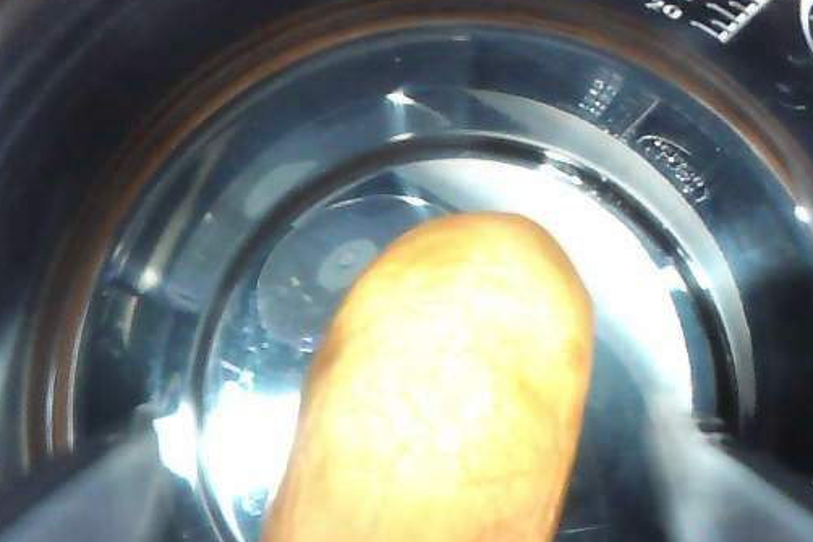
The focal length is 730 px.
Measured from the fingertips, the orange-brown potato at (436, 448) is 1.8 cm away.
